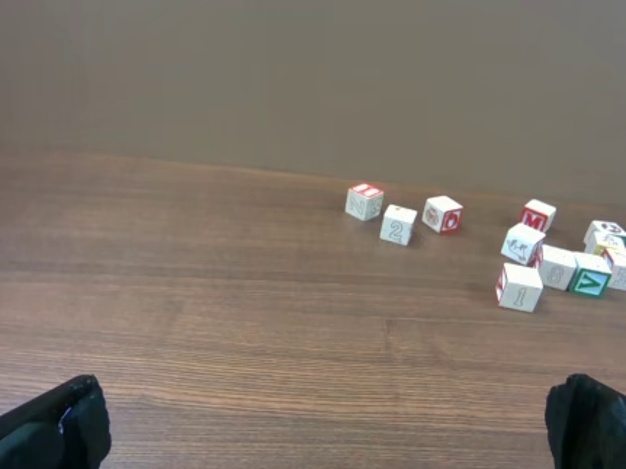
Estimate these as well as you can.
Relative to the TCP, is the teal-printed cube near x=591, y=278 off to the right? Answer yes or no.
yes
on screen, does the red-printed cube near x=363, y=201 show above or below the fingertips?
In the 2D image, the red-printed cube near x=363, y=201 is above the fingertips.
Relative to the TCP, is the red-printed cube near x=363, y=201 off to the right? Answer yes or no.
yes
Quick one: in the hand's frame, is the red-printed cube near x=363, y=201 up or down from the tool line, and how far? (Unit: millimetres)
You'd move 126 millimetres down.
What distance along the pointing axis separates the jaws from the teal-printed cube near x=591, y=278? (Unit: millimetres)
310 millimetres from the fingertips.
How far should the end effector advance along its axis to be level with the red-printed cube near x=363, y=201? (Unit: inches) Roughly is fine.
16 inches.
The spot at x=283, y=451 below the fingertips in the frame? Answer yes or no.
Yes.
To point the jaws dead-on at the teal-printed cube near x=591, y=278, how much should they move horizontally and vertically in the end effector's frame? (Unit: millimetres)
It's 243 millimetres right and 162 millimetres down.
